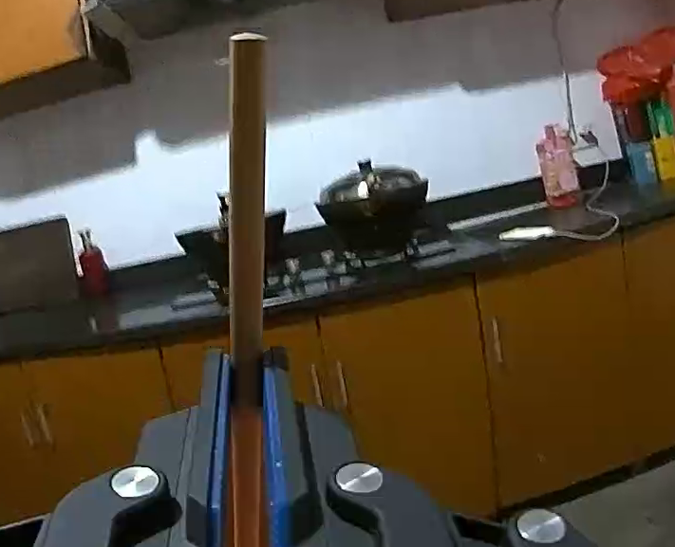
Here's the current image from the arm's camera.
Input: Tell me the distance from the viewpoint to the spot at [325, 33]. (in feet) Answer in a sentence.
Output: It's about 6.0 feet away.
Input: Looking at this photo, what's the depth of the spot at [188, 28]? (in feet) Tell me briefly.
Output: 5.8 feet, roughly.
Input: What depth would a depth sensor at the camera report for the spot at [434, 313]? (in feet) Tell me briefly.
Output: 4.5 feet from the camera.
Input: Would you say the spot at [410, 27] is behind the spot at [466, 497], depth-wise, from the camera's view?
Output: yes
Input: Can you measure the spot at [434, 313] to the spot at [466, 497]? (in feet) Tell me briefly.
Output: Looks like 1.7 feet.
Input: The spot at [0, 177] is how far from the camera? (in feet) Tell me briefly.
Output: Depth: 6.0 feet.
